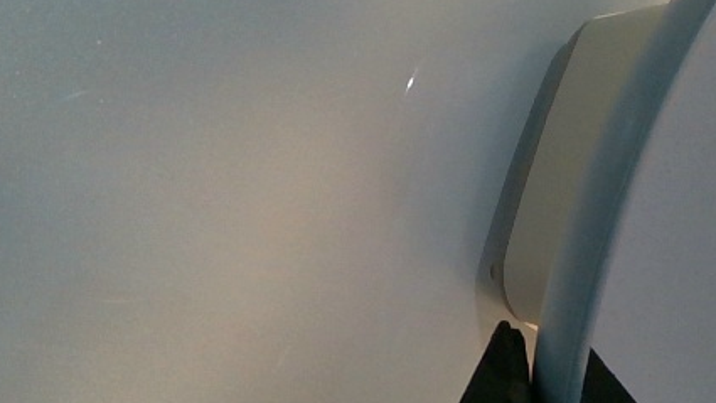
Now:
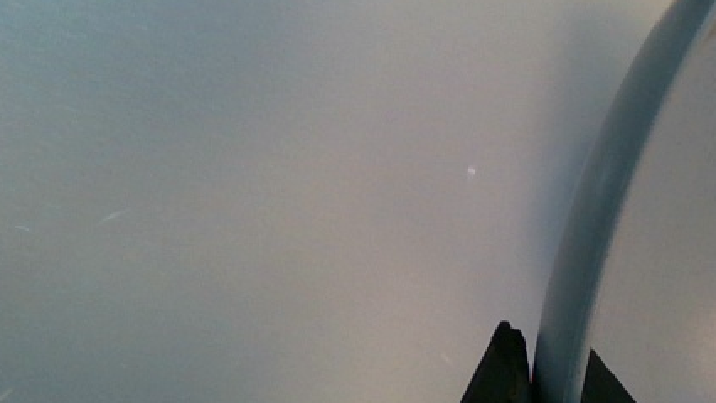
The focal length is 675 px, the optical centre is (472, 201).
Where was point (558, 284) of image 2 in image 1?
on the gripper
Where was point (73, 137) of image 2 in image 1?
out of view
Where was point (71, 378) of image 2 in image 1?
out of view
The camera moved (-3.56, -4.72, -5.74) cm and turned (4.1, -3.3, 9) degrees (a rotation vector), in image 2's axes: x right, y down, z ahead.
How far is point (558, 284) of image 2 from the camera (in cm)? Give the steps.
Match in image 1: it moves with the camera, so can't triangulate
Depth by eye ≈ 8.6 cm
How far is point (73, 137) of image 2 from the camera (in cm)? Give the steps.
Match in image 1: out of view, so can't triangulate
Depth by eye ≈ 33.8 cm
